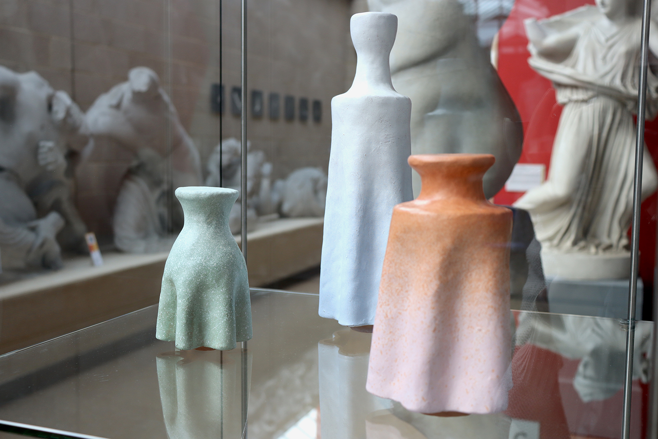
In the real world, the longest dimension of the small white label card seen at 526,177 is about twenty-one centimetres.
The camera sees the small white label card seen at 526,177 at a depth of three hundred eighty-five centimetres.
